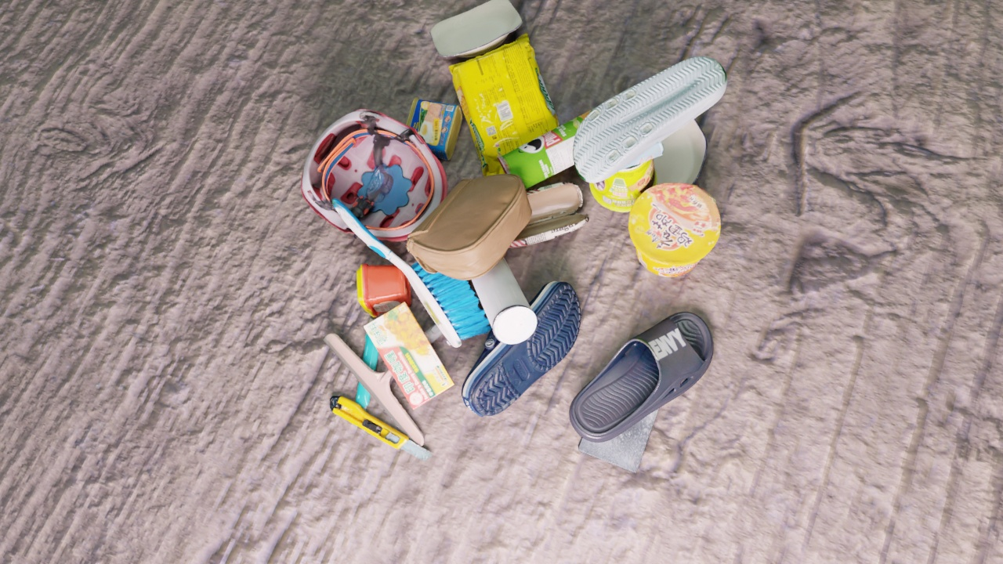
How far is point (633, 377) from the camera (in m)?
1.046
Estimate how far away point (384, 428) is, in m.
1.160
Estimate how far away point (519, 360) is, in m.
1.094
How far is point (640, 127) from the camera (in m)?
1.003
